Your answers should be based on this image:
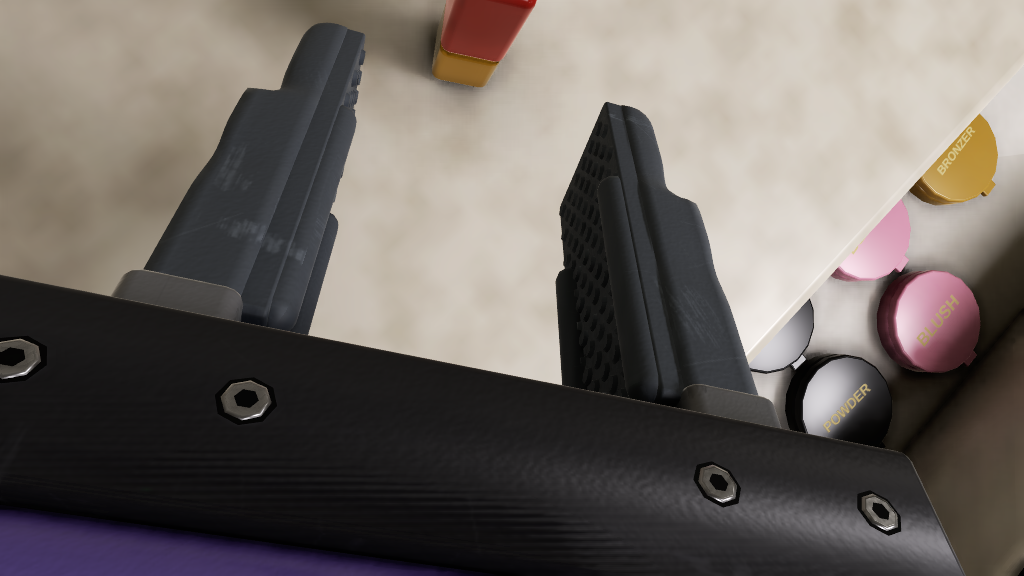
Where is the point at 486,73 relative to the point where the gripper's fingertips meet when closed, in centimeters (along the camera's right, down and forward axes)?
(0.0, -3.8, 9.1)

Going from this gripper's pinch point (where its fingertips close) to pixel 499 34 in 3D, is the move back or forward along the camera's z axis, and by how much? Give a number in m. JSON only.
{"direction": "forward", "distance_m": 0.057}

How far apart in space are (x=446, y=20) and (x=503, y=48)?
0.018 metres

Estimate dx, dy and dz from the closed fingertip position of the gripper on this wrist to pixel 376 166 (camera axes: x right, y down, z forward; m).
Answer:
(-0.038, -0.009, 0.100)

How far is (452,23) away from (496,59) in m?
0.025

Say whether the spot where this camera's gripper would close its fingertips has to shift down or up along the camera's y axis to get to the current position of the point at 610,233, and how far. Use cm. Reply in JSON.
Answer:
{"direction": "down", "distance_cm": 2.4}

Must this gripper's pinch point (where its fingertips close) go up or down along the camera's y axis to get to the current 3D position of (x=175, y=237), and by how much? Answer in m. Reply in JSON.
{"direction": "down", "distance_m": 0.027}

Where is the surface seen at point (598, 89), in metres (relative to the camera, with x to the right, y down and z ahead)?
(0.032, -0.073, 0.268)

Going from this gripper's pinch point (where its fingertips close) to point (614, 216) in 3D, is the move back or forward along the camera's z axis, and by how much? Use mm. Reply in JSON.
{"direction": "back", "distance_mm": 33}

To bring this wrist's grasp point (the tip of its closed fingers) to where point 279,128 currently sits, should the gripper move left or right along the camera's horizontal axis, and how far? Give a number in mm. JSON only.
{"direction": "left", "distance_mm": 25}

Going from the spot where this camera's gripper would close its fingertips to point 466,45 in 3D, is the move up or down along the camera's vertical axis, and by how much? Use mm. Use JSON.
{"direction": "up", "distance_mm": 40}

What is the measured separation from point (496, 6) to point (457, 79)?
0.063 metres

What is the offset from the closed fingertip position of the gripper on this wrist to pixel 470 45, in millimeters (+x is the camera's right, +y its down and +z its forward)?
(-4, -40, 68)

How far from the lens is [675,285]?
10.5cm

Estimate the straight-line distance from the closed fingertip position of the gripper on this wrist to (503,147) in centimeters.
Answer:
11.1

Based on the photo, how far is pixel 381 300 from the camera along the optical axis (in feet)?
0.816

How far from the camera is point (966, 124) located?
305mm

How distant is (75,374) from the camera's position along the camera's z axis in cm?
5.7

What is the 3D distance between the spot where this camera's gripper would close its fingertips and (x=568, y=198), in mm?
25

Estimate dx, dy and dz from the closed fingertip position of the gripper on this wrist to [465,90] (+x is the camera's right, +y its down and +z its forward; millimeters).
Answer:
(-8, -37, 108)
